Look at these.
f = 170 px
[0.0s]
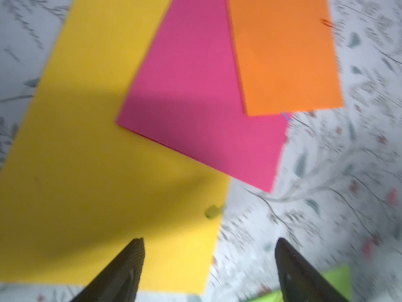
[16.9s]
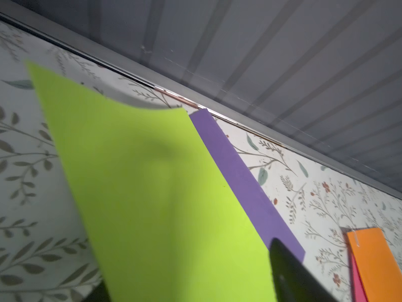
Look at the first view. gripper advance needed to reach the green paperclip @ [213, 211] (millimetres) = 45
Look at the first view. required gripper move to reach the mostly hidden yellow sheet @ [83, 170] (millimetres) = left 85, then up 25, then forward 35
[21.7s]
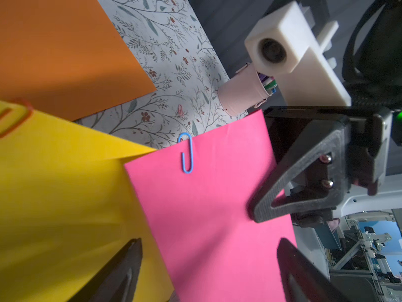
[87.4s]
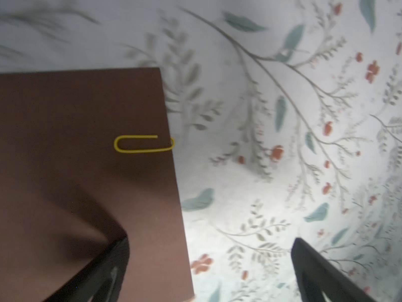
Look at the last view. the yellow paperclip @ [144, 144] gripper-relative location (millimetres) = left 33, then up 51, then forward 18
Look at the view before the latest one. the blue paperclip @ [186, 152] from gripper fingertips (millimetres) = 51
